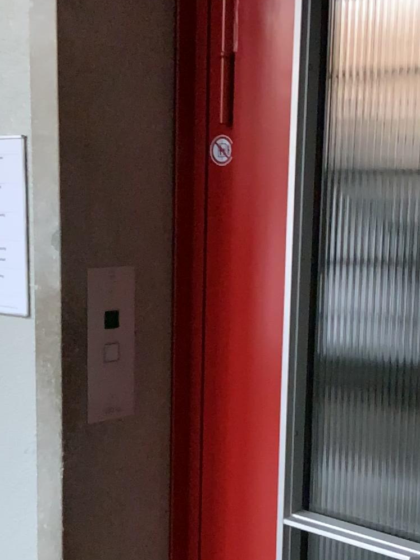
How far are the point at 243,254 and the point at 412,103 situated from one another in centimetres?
102

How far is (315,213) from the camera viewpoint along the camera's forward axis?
2.08m

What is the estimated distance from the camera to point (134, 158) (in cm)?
150

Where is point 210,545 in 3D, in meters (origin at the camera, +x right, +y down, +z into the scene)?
(0.00, 0.49, 1.63)

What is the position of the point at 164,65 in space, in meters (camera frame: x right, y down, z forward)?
(-0.08, -0.36, 1.53)

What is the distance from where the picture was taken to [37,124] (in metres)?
1.44

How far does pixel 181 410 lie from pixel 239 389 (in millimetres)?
144

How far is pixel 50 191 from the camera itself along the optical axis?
4.66 ft

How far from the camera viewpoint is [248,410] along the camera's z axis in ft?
5.03

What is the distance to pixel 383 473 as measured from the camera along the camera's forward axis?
250cm

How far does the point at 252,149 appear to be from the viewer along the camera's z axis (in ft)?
4.92

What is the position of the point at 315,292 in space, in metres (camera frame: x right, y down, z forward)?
(0.24, 0.03, 2.02)

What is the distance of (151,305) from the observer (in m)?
1.56

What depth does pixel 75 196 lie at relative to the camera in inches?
56.3
